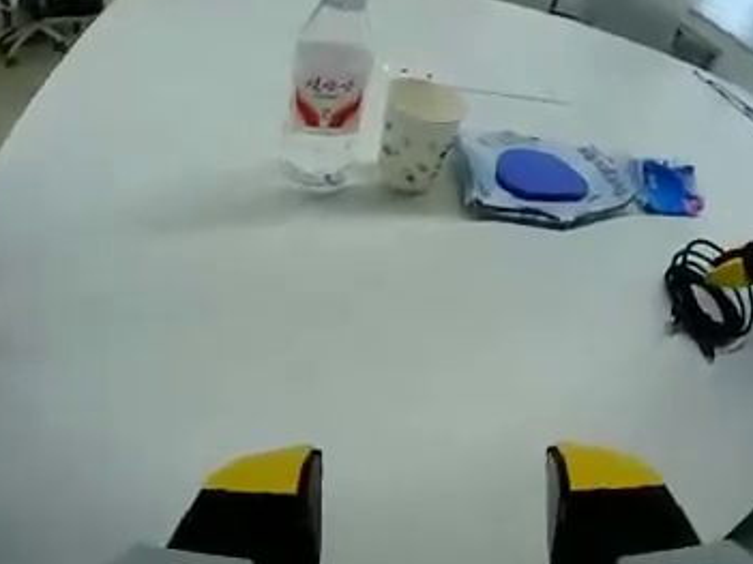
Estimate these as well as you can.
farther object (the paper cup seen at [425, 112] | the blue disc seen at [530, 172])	blue disc
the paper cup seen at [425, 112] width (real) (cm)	5.5
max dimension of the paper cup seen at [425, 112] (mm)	95
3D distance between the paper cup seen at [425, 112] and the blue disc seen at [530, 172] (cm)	15.4
